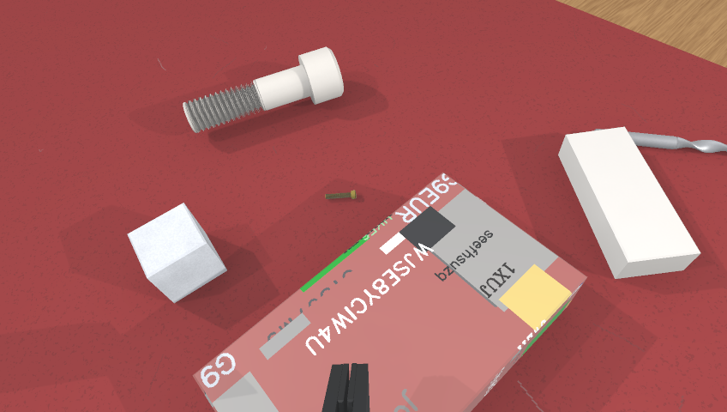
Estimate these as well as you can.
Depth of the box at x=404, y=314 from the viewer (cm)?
Around 17.4cm.
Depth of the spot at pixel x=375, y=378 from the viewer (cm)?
Around 16.2cm.
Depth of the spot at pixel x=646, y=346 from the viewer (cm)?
Around 18.8cm.
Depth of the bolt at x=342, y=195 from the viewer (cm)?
Around 24.4cm.
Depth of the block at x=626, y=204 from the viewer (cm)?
Around 20.7cm.
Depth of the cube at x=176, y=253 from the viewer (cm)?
Around 20.2cm.
